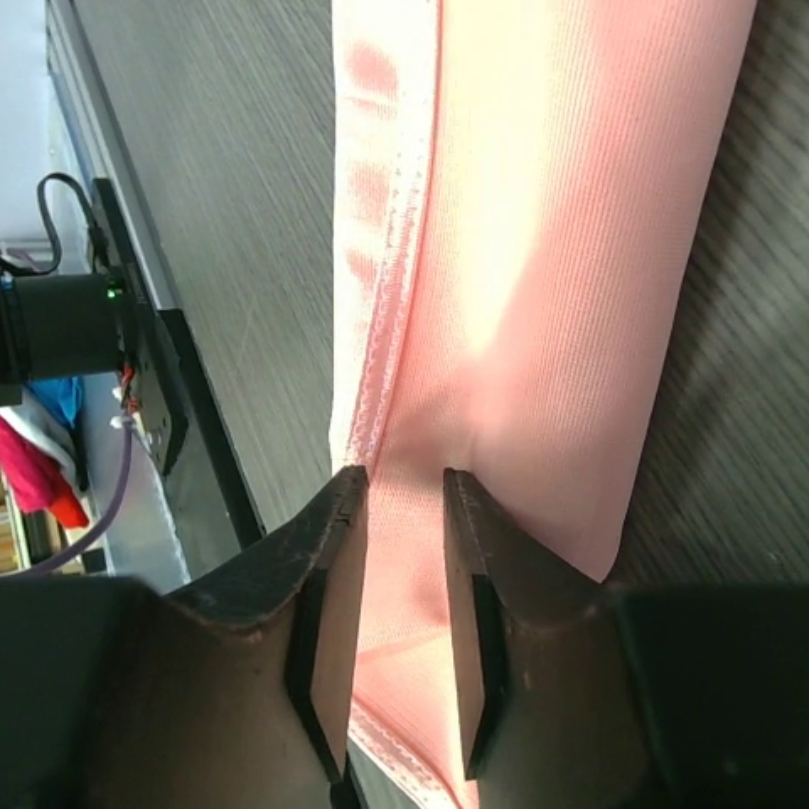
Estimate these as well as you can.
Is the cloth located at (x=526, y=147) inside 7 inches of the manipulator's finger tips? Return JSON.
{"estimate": true}
